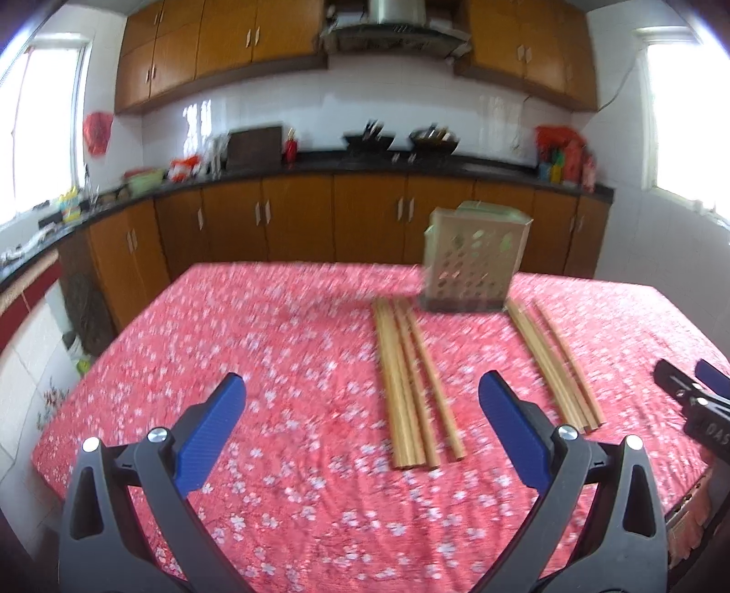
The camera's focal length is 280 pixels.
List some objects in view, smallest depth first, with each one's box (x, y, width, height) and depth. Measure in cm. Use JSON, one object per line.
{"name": "wooden chopstick", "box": [395, 302, 45, 167], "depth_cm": 18.1}
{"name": "wooden chopstick", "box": [399, 300, 67, 160], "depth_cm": 18.9}
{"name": "wooden chopstick", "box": [506, 298, 78, 132], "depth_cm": 20.0}
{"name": "wooden chopstick", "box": [533, 301, 73, 127], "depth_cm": 20.5}
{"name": "wooden cabinet", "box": [155, 190, 54, 90], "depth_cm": 136.8}
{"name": "wooden cabinet", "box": [564, 197, 46, 81], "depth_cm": 136.9}
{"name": "wooden cabinet", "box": [403, 176, 71, 88], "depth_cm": 137.1}
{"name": "wooden cabinet", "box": [203, 180, 64, 82], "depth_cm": 138.2}
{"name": "wooden cabinet", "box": [261, 175, 73, 87], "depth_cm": 139.3}
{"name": "wooden cabinet", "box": [333, 174, 73, 90], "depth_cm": 140.7}
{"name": "wooden cabinet", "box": [520, 190, 58, 85], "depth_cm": 149.7}

